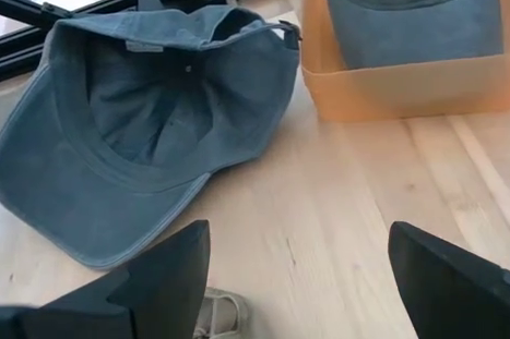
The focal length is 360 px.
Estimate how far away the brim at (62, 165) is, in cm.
29.5
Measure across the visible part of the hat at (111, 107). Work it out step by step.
Physical span ≈ 17.3 cm
Edge pixels: (36, 70), (229, 165)
Apparent span = √((229 - 36)² + (165 - 70)²) = 215 px
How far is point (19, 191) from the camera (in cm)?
31.3
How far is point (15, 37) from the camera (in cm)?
49.3
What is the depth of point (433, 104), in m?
0.290
